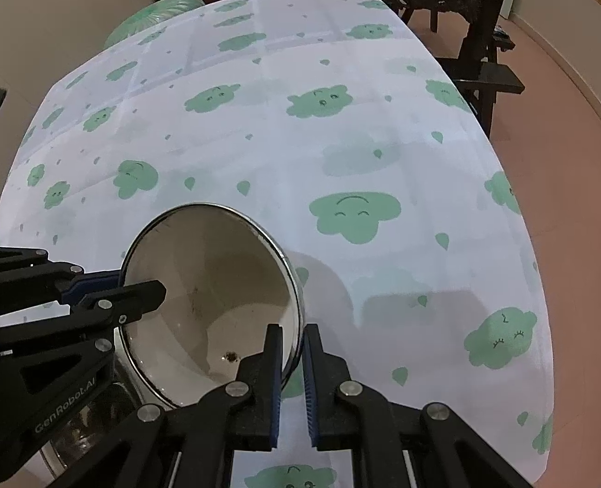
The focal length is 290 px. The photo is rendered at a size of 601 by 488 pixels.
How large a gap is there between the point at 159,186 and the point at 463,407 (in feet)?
1.075

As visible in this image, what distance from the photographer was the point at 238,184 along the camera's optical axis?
24.0cm

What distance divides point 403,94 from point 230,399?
0.299 m

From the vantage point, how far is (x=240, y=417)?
66 mm

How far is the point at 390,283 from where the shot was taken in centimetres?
19.6

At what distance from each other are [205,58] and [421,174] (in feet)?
1.068

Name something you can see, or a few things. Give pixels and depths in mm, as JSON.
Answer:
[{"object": "table", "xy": [331, 134], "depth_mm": 244}, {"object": "bowl", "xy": [211, 291], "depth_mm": 166}]

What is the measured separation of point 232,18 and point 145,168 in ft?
1.062

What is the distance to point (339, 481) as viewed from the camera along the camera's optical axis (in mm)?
150

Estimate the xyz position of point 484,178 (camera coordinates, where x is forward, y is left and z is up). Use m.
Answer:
(0.212, -0.164, 0.060)

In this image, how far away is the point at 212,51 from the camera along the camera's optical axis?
326 mm

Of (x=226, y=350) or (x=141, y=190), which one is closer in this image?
(x=226, y=350)

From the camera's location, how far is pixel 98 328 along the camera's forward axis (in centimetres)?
9.4

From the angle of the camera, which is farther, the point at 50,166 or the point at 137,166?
the point at 50,166

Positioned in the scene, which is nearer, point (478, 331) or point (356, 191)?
point (478, 331)

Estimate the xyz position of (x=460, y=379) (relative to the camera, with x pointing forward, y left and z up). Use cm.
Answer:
(16.5, -11.7, -9.5)

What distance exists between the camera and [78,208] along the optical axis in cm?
26.5

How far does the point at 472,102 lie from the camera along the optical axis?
0.874 m
